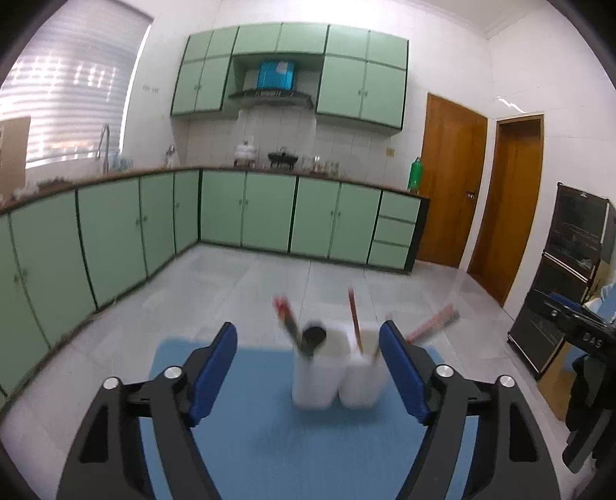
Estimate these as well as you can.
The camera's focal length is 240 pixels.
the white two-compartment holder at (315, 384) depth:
28 cm
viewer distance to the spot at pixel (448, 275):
238 cm
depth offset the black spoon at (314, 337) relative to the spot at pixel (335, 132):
-191 cm
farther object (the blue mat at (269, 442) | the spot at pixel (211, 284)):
The spot at pixel (211, 284)
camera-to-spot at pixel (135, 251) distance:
125 cm
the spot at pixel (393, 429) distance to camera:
28 cm
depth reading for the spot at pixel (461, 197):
233 cm
